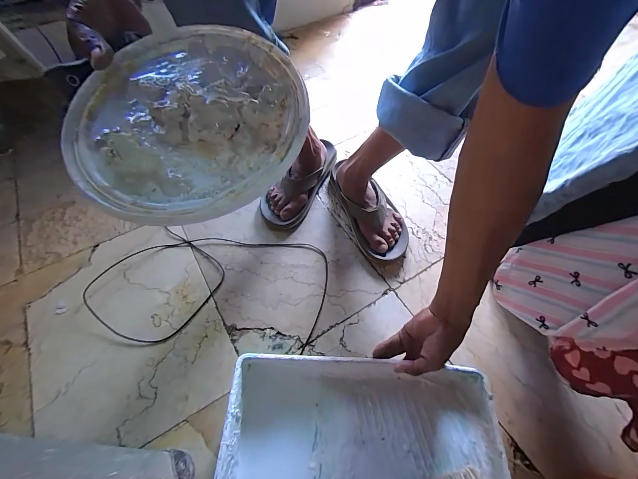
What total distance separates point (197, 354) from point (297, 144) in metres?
0.431

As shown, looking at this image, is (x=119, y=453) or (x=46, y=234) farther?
(x=46, y=234)

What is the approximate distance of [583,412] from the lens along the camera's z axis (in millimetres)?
434

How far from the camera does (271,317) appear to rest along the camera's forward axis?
0.520 metres

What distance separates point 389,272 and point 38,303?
0.674 m

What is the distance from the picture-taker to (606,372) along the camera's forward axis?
0.352 metres

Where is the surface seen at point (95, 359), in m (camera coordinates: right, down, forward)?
(-0.370, 0.198, 0.466)

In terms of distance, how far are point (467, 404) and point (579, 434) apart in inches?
7.36

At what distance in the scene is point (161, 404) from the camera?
0.441 m

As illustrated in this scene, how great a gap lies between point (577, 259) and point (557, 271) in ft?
0.089

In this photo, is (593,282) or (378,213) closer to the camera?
(593,282)

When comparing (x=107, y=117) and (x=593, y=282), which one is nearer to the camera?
(x=107, y=117)

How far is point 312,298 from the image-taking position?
0.535m

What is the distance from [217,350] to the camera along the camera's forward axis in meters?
0.483

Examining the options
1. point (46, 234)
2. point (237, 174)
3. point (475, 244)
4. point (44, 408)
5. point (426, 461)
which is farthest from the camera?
point (46, 234)

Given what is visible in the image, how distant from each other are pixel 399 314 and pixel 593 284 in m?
0.277

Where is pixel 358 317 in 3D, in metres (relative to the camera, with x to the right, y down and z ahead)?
(0.074, 0.144, 0.518)

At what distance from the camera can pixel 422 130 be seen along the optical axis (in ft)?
1.218

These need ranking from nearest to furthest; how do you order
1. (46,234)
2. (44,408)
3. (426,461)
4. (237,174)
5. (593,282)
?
(237,174)
(593,282)
(426,461)
(44,408)
(46,234)

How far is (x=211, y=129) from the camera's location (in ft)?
0.646

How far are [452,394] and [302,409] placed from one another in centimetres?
21.9

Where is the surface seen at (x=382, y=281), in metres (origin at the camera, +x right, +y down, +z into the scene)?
(0.125, 0.083, 0.555)

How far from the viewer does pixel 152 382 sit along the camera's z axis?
457 mm
